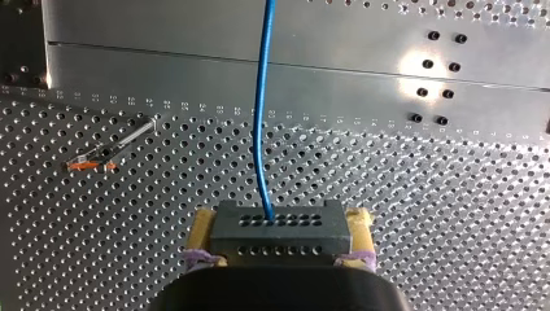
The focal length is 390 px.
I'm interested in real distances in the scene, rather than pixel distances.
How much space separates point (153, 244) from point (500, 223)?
1.440 ft

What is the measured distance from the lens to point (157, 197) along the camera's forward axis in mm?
481

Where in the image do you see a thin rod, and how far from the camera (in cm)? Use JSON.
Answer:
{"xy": [107, 156], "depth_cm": 31.9}

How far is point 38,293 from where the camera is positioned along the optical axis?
1.700 feet

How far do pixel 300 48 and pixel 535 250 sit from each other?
0.398 m

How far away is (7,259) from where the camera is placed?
502 mm

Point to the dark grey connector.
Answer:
(279, 240)

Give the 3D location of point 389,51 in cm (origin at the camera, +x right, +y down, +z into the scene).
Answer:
(12.4, -12.6, 42.9)

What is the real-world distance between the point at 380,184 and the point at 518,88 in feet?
0.610

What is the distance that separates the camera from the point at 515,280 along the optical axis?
20.46 inches

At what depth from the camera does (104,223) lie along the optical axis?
48.8 centimetres

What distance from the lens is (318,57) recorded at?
430 millimetres

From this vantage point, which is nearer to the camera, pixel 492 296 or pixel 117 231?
pixel 117 231

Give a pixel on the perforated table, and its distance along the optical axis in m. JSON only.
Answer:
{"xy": [415, 195], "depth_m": 0.482}

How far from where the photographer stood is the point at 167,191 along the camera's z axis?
48.0 centimetres

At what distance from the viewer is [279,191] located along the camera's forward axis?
0.479 meters

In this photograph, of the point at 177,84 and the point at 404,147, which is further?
the point at 404,147

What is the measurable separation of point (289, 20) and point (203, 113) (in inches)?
5.53

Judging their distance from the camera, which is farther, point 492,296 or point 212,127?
point 492,296

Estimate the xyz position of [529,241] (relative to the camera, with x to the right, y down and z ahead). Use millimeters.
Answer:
(325, 97, 502)
